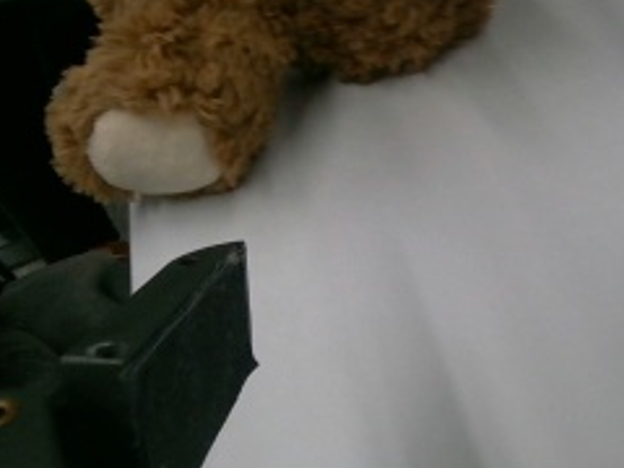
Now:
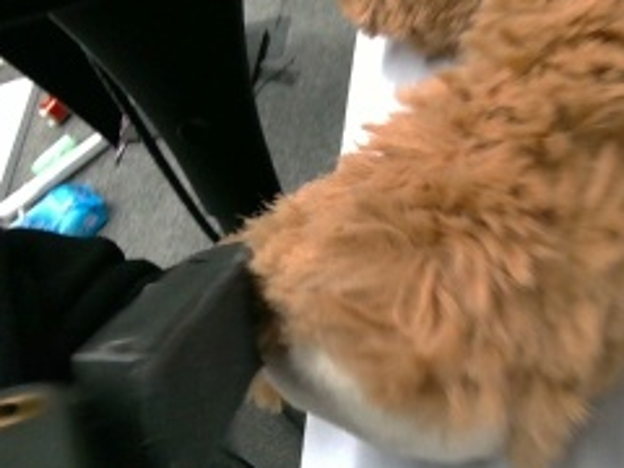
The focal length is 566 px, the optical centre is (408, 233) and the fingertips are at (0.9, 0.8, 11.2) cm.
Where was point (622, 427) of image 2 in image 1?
[276, 167]
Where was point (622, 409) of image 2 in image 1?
[273, 156]
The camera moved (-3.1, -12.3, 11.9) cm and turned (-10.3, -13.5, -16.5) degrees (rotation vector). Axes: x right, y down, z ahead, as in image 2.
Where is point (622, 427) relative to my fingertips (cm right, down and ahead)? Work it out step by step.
Match in image 1: (276, 167)
Lens distortion: small
With the camera's turn undone = (276, 167) rotated by (10.3, 13.5, 16.5) degrees = (447, 47)
Parallax in y = 47 - 427 = -380 px
Pixels from centre = 47 - 233 = -186 px
Depth = (focal length × move down - pixels from centre × move ahead) / parallax = (566 × (-12.3) - (-186) × 11.9) / (-380) = (-6961.8 - (-2213.4)) / (-380) = -4748.4 / (-380) = 12.5 cm
Right of the camera = (x - centre x) × depth / focal length = (622 - 408) × 12.5 / 566 = 4.7 cm
Down from the camera = (y - centre y) × depth / focal length = (427 - 233) × 12.5 / 566 = 4.3 cm
From the fingertips = (right, down, depth) - fingertips = (4.7, 4.3, 12.5) - (0.9, 0.8, 11.2) = (3.8, 3.5, 1.3) cm
If I closed now, would that point be between the fingertips? no
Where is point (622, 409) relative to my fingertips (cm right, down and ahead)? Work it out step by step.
Match in image 1: (273, 156)
Lens distortion: small
With the camera's turn undone = (273, 156) rotated by (10.3, 13.5, 16.5) degrees = (447, 35)
Parallax in y = 35 - 409 = -374 px
Pixels from centre = 35 - 233 = -198 px
Depth = (focal length × move down - pixels from centre × move ahead) / parallax = (566 × (-12.3) - (-198) × 11.9) / (-374) = (-6961.8 - (-2356.2)) / (-374) = -4605.6 / (-374) = 12.3 cm
Right of the camera = (x - centre x) × depth / focal length = (622 - 408) × 12.3 / 566 = 4.7 cm
Down from the camera = (y - centre y) × depth / focal length = (409 - 233) × 12.3 / 566 = 3.8 cm
From the fingertips = (right, down, depth) - fingertips = (4.7, 3.8, 12.3) - (0.9, 0.8, 11.2) = (3.8, 3.0, 1.1) cm
If I closed now, would that point be between the fingertips? no
